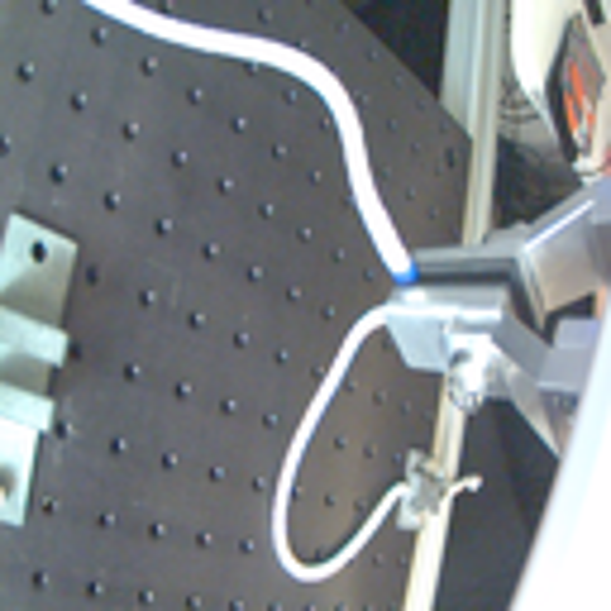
Give the depth of the bracket near (31,336) relative to the camera. [cm]
about 15.7 centimetres

Say the depth of the spot at pixel (284,284). [cm]
about 25.6 centimetres

Compute the depth of the spot at pixel (326,217) in camera coordinates. [cm]
about 27.3 centimetres

Quick one: depth of the spot at pixel (494,35) (cm)?
about 40.6 centimetres

Nearer to camera: the spot at pixel (503,31), or the spot at pixel (303,369)?
the spot at pixel (303,369)

Work out how far the spot at pixel (217,532) is from the camera's viewpoint. [cm]
about 23.1 centimetres

